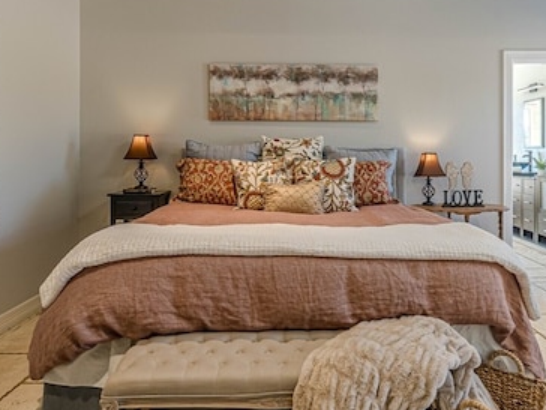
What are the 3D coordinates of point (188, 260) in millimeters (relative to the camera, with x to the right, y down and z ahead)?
(-316, 205, 1736)

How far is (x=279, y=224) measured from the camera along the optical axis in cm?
224

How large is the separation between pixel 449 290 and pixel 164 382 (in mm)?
1062

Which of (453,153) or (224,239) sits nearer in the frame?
(224,239)

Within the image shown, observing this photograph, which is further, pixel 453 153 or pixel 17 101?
pixel 453 153

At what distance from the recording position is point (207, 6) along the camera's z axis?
3793 millimetres

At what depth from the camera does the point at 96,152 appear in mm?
4011

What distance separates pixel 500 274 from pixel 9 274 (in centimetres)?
304

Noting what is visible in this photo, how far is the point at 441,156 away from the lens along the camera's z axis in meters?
3.85

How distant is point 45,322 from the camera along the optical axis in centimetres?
178

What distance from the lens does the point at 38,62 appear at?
3331mm

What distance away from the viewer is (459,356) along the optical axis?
4.61 feet

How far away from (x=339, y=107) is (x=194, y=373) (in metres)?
2.90

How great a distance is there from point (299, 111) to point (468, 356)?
280 centimetres

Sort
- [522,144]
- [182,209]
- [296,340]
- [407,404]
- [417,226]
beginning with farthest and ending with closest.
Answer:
[522,144]
[182,209]
[417,226]
[296,340]
[407,404]

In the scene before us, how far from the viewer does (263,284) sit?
1695 mm

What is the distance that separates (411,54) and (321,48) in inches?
32.5

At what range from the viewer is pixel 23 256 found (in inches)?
130

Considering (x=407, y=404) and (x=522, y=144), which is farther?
(x=522, y=144)

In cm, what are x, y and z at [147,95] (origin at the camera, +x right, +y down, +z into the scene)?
(-110, -99, 394)

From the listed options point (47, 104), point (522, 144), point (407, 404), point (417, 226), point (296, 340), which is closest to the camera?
point (407, 404)

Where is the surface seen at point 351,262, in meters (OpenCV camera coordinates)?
(0.32, 0.22, 1.72)

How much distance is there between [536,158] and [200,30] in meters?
4.88
